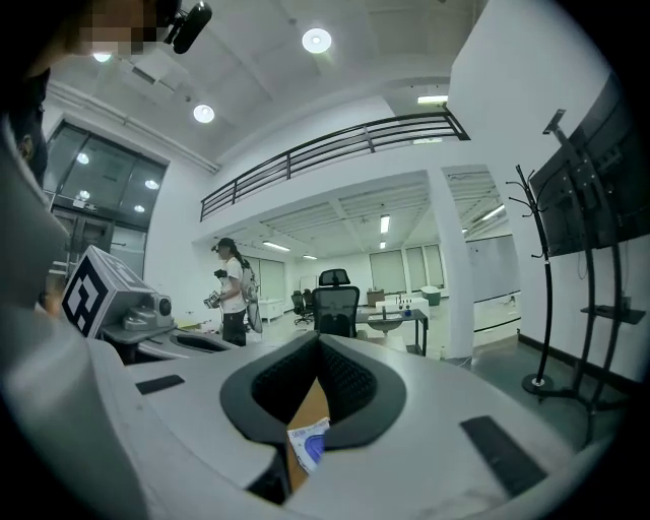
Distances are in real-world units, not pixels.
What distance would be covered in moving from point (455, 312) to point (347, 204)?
2.47m

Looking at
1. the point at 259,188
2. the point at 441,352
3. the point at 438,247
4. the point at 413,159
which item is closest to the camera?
the point at 441,352

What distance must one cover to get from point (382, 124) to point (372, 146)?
0.59 meters

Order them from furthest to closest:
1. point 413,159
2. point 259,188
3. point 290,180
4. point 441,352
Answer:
point 259,188 > point 290,180 > point 413,159 > point 441,352

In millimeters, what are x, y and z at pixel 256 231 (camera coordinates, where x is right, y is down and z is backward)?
(-1681, -704, -3742)

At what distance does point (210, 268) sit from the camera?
12.624 feet

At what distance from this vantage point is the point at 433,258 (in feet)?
17.05

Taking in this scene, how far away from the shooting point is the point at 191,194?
3334mm

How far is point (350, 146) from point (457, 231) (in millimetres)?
2021

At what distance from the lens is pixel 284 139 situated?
2.86 meters

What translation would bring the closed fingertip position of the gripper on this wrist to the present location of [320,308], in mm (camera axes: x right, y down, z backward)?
(-9, 479, -1485)

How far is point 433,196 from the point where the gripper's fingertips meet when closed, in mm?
2234

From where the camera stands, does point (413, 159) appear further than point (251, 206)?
No

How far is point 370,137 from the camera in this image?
2045 mm

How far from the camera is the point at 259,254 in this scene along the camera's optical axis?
5701 mm

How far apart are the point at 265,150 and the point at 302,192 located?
2.01 meters

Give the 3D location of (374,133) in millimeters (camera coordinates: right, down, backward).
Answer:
(861, -2055, -2043)

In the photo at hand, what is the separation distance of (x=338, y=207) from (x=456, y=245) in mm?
1988

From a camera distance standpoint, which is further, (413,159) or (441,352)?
(413,159)

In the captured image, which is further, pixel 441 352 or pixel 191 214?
pixel 191 214

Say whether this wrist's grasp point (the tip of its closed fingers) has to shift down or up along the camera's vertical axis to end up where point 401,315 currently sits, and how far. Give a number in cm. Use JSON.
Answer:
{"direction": "down", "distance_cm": 68.3}

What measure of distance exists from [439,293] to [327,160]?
5409 mm

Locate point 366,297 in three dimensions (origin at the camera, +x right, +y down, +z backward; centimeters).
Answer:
(165.0, 144.5, -551.7)

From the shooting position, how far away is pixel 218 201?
326.1 cm

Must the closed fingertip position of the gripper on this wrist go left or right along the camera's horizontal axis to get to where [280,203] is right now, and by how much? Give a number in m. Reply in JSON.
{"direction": "left", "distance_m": 0.649}

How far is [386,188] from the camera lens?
2.41m

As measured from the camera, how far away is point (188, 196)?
3253mm
